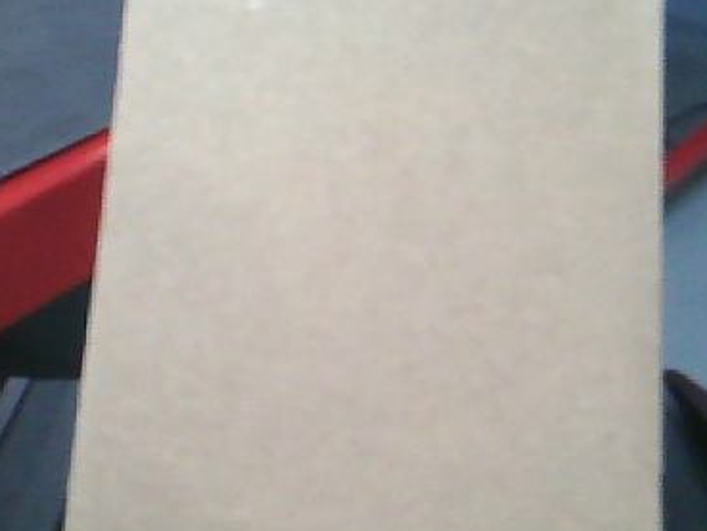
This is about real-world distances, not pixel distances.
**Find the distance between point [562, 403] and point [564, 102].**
I get 2.5 cm.

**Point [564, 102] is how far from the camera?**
Somewhere near 8.0 cm.

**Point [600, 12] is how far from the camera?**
Depth: 8.2 cm.

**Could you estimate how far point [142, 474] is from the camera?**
I'd say 8.0 cm.

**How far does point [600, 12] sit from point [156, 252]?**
That's roughly 4.4 cm.

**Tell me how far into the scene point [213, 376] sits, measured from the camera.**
I'd estimate 8.0 cm.

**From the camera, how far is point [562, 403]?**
Around 7.9 cm.

